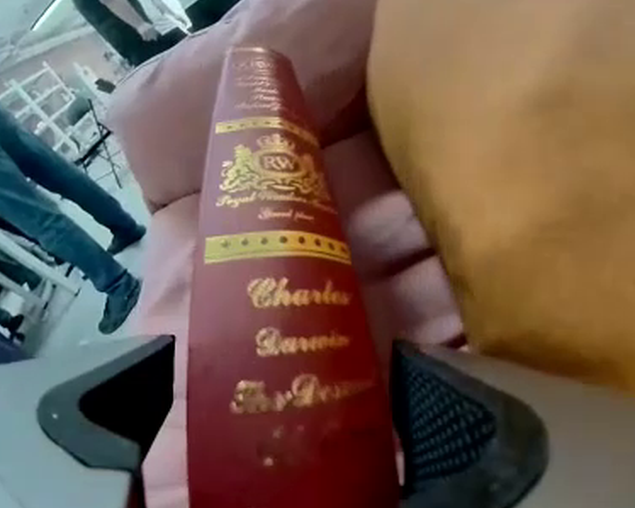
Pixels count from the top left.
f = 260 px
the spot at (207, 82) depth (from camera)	199 mm
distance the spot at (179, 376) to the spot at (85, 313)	1423 mm
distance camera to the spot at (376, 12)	153 mm
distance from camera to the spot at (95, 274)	767 mm
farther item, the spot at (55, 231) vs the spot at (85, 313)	the spot at (85, 313)
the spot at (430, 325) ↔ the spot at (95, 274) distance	1084 mm
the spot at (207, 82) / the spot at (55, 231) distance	893 mm
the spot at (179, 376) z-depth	189 mm
